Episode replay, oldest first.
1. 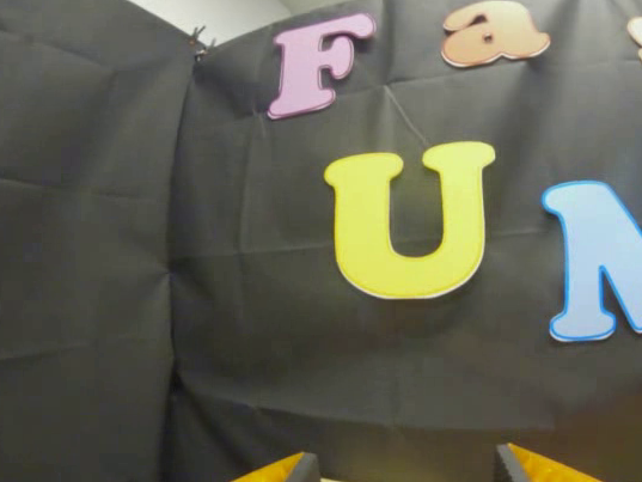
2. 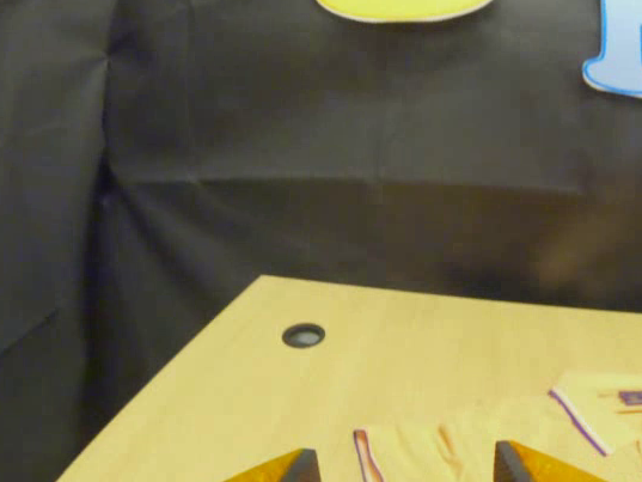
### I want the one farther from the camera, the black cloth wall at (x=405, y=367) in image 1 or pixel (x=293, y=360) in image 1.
pixel (x=293, y=360) in image 1

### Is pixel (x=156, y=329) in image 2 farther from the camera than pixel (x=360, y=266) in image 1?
yes

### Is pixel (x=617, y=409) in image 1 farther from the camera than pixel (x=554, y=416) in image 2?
yes

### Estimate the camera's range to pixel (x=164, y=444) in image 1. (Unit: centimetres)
around 78.6 cm

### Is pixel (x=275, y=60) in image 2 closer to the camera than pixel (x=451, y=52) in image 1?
yes

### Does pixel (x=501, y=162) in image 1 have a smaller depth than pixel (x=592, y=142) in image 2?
no

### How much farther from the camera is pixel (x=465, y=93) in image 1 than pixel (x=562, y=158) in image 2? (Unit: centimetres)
16.4 cm

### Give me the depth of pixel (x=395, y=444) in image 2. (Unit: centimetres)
around 29.5 cm

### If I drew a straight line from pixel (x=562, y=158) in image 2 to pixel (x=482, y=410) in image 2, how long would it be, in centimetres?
around 41.2 cm

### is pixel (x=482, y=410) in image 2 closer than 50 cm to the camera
yes

